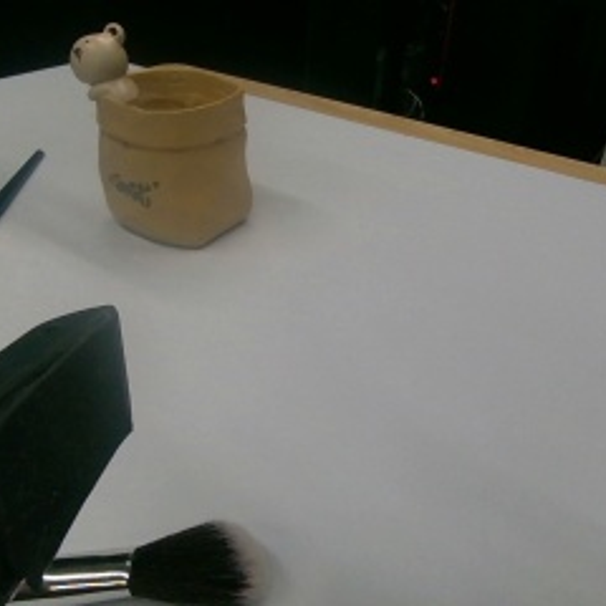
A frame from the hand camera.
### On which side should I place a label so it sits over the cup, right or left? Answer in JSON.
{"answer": "left"}

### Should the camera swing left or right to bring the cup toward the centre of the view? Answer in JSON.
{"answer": "left"}

